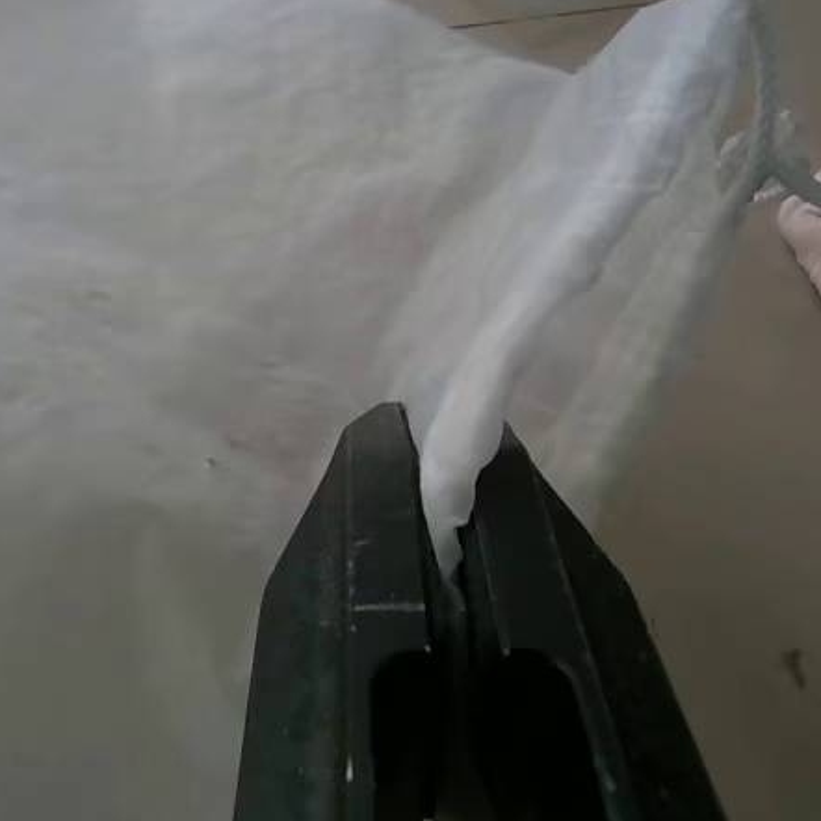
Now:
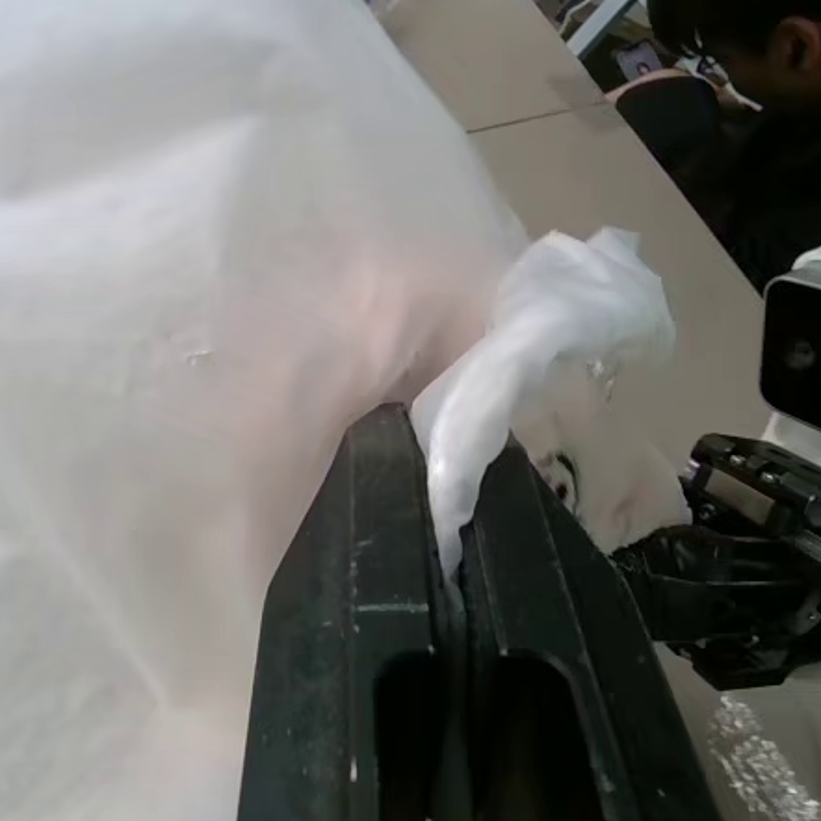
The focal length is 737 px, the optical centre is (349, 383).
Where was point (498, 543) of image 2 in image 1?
on the gripper
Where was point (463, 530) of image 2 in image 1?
on the gripper
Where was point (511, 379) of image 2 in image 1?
moved
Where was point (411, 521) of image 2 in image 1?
on the gripper
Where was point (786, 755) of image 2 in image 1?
out of view
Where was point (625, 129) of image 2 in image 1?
out of view
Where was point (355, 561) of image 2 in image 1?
on the gripper
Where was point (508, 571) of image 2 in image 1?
on the gripper
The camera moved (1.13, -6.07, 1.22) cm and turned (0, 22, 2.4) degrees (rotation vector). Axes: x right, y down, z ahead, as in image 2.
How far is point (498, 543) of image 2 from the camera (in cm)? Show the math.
Match in image 1: it moves with the camera, so can't triangulate
Estimated depth ≈ 6.5 cm
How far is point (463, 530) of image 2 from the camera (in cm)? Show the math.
Match in image 1: it moves with the camera, so can't triangulate
Estimated depth ≈ 6.7 cm
